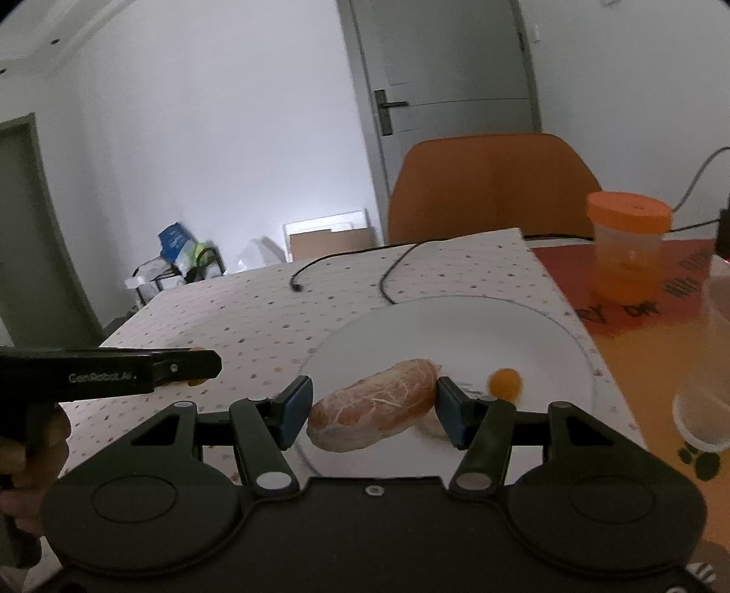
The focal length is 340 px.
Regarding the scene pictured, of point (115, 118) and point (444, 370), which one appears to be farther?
point (115, 118)

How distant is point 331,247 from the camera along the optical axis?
172.0 cm

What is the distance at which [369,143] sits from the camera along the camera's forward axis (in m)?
1.52

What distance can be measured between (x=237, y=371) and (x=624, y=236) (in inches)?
16.14

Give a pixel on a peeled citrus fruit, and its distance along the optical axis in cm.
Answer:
(372, 410), 11.5 cm

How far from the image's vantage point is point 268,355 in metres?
0.34

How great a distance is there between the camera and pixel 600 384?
213 mm

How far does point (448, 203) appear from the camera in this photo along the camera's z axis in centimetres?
66.4

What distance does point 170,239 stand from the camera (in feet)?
5.45

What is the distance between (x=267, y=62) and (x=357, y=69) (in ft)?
1.56

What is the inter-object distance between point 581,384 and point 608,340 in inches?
4.65

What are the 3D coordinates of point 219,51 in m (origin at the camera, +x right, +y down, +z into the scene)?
(-0.836, -1.348, 1.307)

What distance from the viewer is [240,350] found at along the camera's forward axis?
1.170ft

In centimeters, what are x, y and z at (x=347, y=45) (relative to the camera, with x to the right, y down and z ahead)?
(-13.6, -122.6, 127.7)

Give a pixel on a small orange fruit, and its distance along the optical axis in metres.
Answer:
[504, 383], 0.215 metres

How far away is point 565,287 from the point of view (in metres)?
0.35

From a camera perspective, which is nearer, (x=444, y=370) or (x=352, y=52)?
(x=444, y=370)

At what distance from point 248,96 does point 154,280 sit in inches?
49.77

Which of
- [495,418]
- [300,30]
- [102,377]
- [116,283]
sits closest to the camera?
[495,418]
